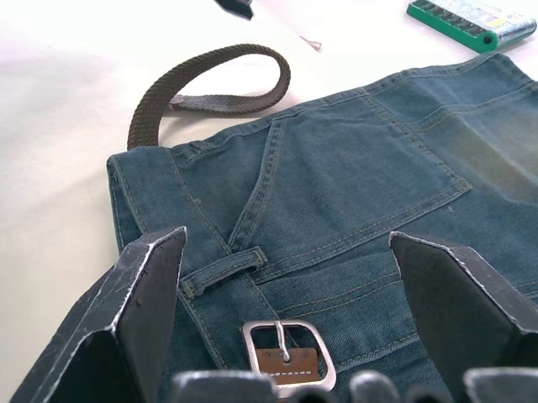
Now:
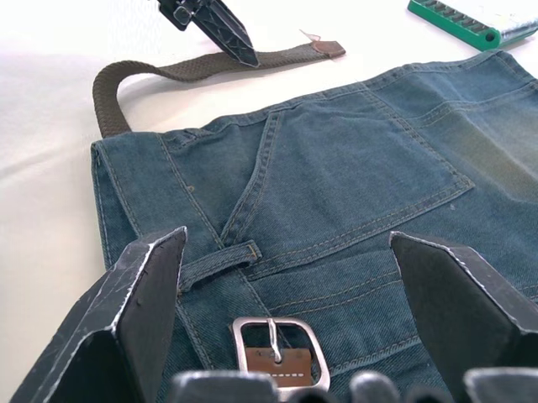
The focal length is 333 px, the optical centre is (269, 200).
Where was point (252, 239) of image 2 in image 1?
[258, 245]
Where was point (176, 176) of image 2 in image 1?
[183, 189]
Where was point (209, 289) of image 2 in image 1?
[220, 293]
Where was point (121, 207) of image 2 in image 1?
[134, 217]
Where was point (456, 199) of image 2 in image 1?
[453, 201]
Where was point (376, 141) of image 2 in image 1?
[376, 146]
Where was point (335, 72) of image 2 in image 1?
[335, 78]
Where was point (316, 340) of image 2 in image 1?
[321, 340]
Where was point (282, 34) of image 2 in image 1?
[282, 41]
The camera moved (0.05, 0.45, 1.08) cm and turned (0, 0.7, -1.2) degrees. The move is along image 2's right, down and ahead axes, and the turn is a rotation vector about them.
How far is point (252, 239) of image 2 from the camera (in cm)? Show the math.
Match in image 1: (258, 245)
Lens distortion: small
With the camera's turn undone = (258, 245) rotated by (0, -0.7, 1.2) degrees = (253, 245)
Parallax in y = 245 - 239 = 6 px, too small to triangulate
Depth ≈ 20.1 cm
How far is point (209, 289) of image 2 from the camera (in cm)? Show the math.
Match in image 1: (220, 293)
Lens distortion: small
With the camera's turn undone = (220, 293) rotated by (0, -0.7, 1.2) degrees = (214, 292)
Parallax in x = 214 - 209 = 5 px, too small to triangulate
Depth ≈ 17.5 cm
